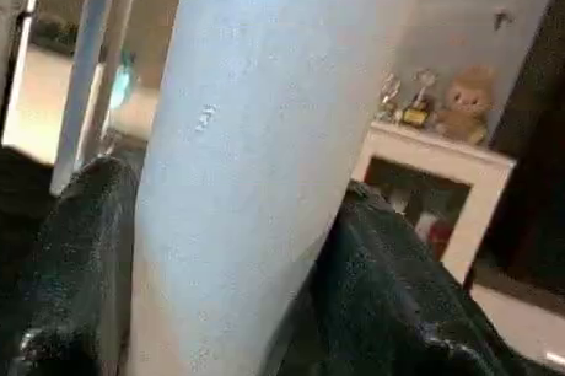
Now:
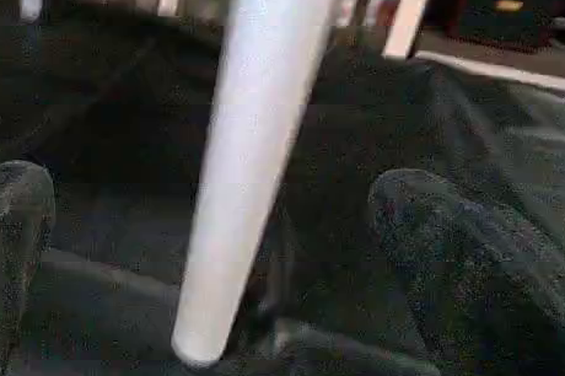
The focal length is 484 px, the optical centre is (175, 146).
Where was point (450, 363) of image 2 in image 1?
on the gripper
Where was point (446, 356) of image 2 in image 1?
on the gripper
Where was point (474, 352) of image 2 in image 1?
on the gripper
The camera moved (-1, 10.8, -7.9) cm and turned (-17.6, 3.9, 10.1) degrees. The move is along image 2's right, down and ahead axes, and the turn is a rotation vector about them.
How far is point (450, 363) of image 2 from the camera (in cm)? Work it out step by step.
In image 1: it moves with the camera, so can't triangulate
Estimated depth ≈ 7.8 cm
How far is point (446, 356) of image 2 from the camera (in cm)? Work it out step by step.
In image 1: it moves with the camera, so can't triangulate
Estimated depth ≈ 7.9 cm
